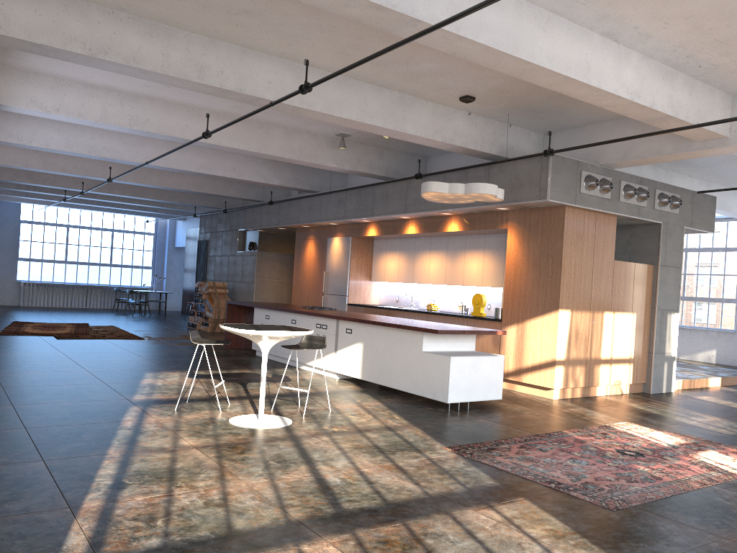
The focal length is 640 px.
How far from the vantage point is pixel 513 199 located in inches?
354

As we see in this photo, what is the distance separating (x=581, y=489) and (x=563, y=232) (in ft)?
15.7

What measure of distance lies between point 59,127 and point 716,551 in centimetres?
1159

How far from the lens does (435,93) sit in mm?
8240

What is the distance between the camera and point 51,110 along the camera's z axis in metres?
8.53

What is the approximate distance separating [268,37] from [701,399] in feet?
26.6

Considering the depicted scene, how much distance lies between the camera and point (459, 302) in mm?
11697

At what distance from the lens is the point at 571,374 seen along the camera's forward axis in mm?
9067

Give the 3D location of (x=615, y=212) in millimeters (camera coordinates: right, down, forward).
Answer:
(3234, -1141, 9369)

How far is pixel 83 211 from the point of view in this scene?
23.4 meters

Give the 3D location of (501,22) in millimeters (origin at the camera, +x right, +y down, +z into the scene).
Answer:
(885, -2247, 5351)

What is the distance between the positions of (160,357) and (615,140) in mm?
7920

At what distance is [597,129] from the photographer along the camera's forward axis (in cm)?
916

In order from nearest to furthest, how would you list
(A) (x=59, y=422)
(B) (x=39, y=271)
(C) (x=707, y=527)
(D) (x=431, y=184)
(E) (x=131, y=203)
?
(C) (x=707, y=527)
(A) (x=59, y=422)
(D) (x=431, y=184)
(E) (x=131, y=203)
(B) (x=39, y=271)

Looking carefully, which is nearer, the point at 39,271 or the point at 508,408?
the point at 508,408

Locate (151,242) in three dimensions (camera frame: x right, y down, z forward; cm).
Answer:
(-954, -188, 2490)

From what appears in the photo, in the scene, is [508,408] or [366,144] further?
[366,144]

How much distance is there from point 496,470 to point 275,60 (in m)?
5.09

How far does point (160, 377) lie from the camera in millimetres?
8715

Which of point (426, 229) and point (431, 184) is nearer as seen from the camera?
point (431, 184)

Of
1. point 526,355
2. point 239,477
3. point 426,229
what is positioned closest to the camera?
point 239,477

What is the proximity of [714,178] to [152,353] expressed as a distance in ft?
36.5

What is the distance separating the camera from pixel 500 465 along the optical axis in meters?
5.28
